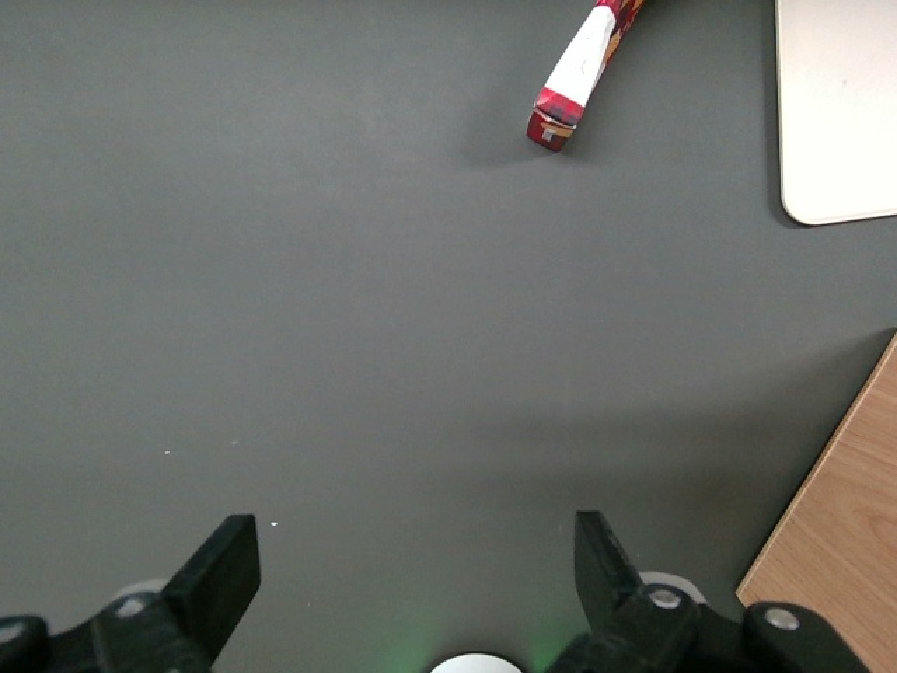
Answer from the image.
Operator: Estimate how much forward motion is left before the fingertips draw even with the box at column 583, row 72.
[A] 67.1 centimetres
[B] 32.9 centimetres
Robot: B
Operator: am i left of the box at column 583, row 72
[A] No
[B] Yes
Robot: B
